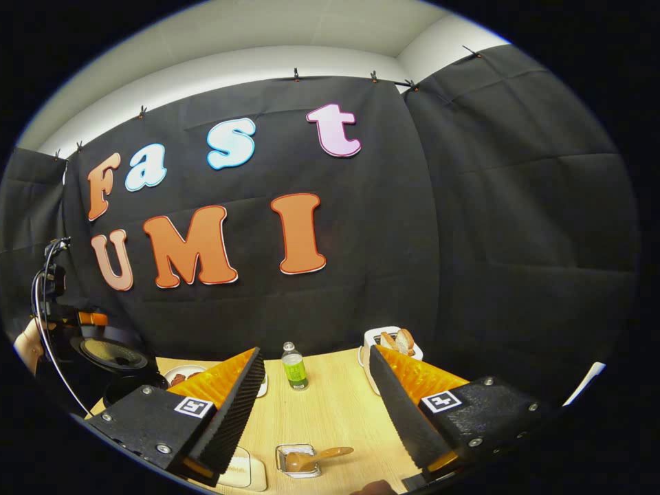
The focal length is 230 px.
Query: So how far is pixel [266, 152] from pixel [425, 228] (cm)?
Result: 70.2 cm
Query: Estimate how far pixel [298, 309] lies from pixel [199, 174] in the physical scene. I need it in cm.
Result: 68.2 cm
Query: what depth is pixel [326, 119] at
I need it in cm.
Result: 73.0 cm
